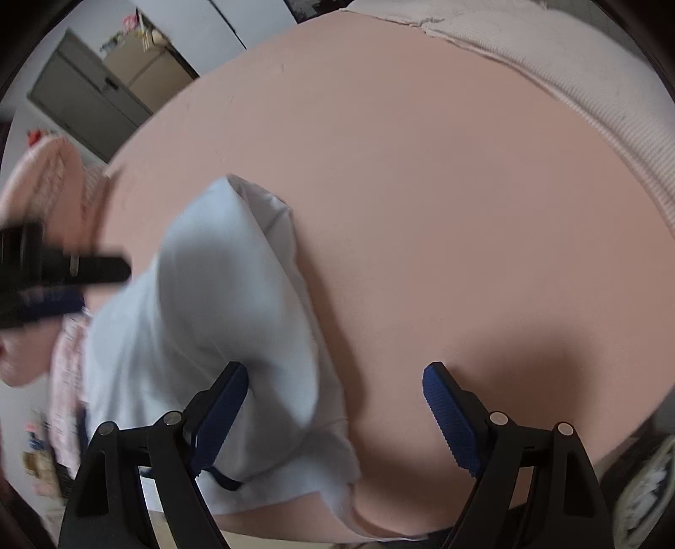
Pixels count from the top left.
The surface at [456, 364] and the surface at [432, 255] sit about 6.9 centimeters from each other.
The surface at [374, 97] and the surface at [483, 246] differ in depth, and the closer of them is the surface at [483, 246].
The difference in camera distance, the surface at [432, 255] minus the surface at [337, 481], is 2.9 centimeters.
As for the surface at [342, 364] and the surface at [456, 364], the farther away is the surface at [342, 364].
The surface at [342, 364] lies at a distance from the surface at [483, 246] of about 11.7 centimeters.
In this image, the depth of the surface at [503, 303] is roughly 13.2 centimeters.
